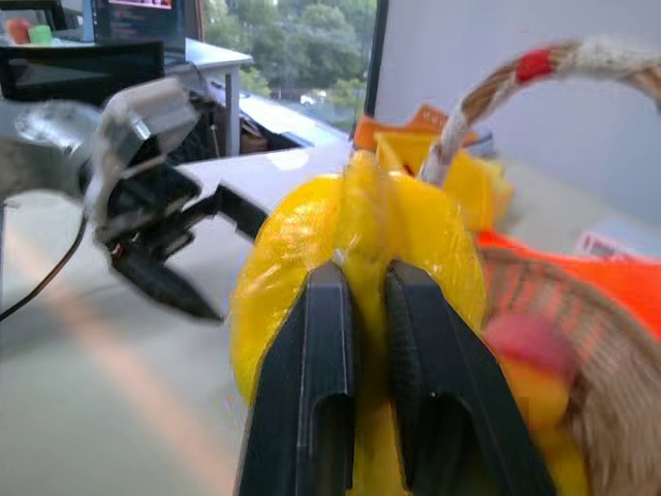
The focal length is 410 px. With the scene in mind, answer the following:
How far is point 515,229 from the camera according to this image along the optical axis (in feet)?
1.74

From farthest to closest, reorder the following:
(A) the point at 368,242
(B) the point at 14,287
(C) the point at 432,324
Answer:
1. (B) the point at 14,287
2. (A) the point at 368,242
3. (C) the point at 432,324

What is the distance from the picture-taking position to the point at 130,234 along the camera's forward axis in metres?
0.25

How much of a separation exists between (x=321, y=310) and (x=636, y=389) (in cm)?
25.1

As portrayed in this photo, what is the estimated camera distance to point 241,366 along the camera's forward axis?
0.351 ft

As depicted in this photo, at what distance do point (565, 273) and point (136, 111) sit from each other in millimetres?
285

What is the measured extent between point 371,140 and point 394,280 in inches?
23.00

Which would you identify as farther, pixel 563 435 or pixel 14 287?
pixel 14 287

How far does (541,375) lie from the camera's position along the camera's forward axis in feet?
0.88

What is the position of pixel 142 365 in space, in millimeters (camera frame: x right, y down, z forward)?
(-141, 90, 311)

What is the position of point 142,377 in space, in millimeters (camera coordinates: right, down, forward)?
(-137, 97, 302)

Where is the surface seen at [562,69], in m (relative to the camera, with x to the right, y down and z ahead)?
(0.103, -0.077, 0.175)

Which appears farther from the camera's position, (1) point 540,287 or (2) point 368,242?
(1) point 540,287

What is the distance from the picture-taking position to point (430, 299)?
0.235ft

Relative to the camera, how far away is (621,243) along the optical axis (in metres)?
0.47

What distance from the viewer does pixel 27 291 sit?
0.36 m

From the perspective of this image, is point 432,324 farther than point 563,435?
No

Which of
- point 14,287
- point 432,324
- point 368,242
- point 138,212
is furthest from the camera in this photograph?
point 14,287

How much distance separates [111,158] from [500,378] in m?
0.22

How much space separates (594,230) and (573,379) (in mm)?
287

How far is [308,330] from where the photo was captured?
0.216 ft

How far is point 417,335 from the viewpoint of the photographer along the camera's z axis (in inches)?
2.57

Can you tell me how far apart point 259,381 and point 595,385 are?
285 millimetres
